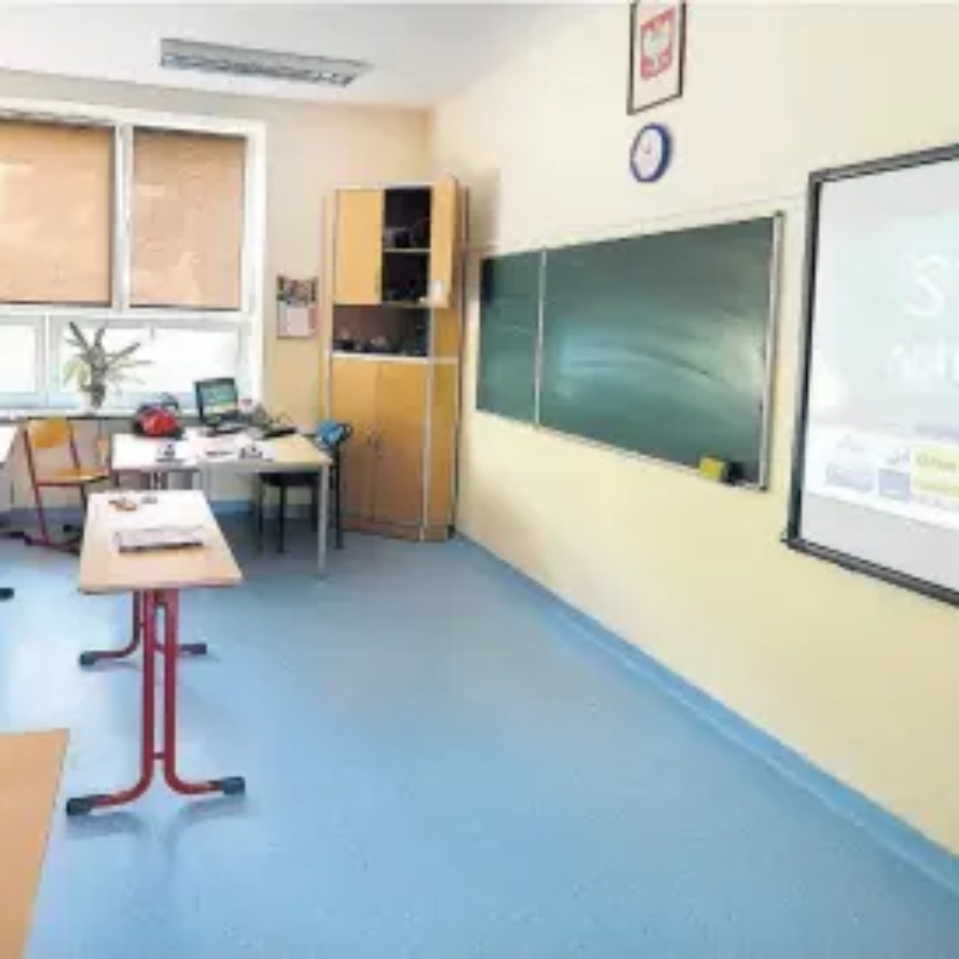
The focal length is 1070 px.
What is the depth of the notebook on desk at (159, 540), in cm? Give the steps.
Endpoints: (114, 541), (204, 534)
Actual size ≈ 27.8 cm
Size in pixels = √((204 − 114)² + (541 − 534)²) = 90 px
Distance = focal length × actual size ÷ size in pixels = 1070 × 27.8 ÷ 90 = 330.5 cm
